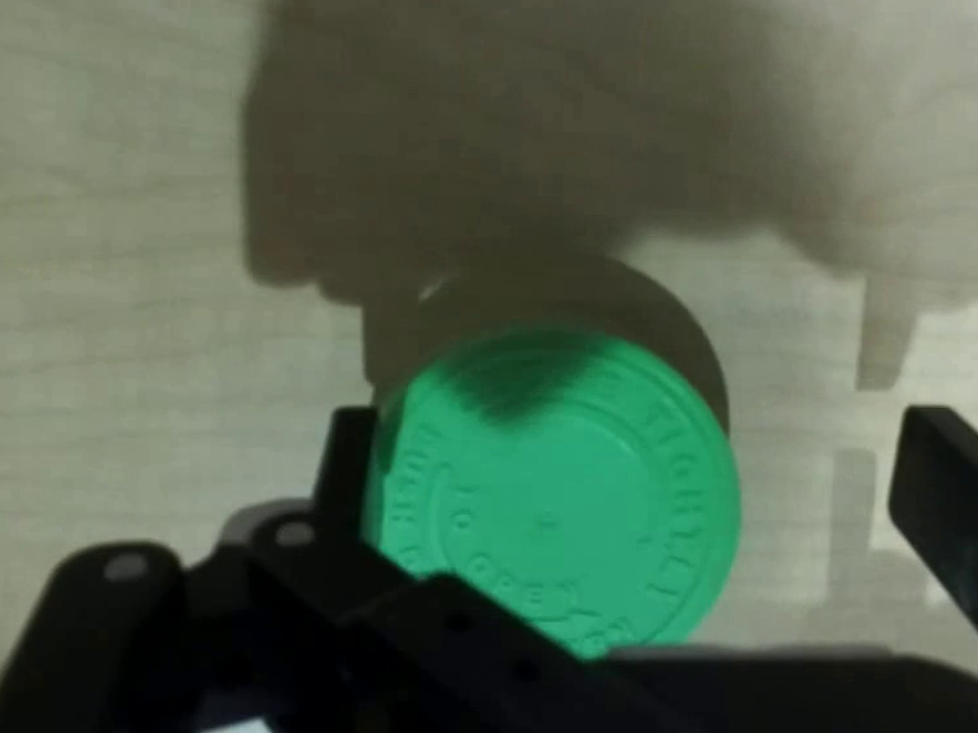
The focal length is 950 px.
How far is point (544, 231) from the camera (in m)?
0.180
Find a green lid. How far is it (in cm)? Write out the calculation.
Location: (555, 494)
Edge pixels: (397, 397), (732, 560)
Span in pixels = √((732 - 397)² + (560 - 397)²) = 373 px
Real span ≈ 6.8 cm
Depth = focal length · real span / span in pixels = 950 · 6.8 / 373 = 17.3 cm
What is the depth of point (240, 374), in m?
0.184
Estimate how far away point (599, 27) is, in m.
0.173
